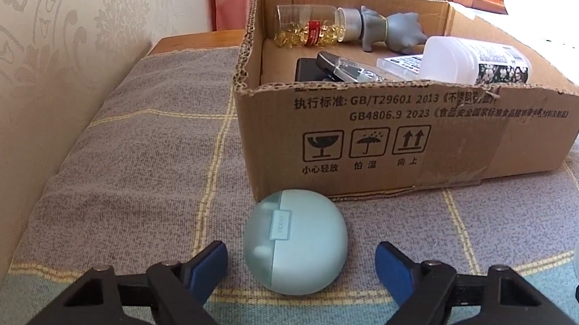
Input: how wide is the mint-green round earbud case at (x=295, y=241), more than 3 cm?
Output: yes
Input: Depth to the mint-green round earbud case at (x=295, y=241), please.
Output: ~14.1 cm
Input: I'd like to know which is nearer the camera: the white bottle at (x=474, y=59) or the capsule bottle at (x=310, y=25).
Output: the white bottle
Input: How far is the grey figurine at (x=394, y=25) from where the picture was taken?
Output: ~29.9 cm
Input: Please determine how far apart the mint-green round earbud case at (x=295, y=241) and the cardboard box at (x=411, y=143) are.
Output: ~8.0 cm
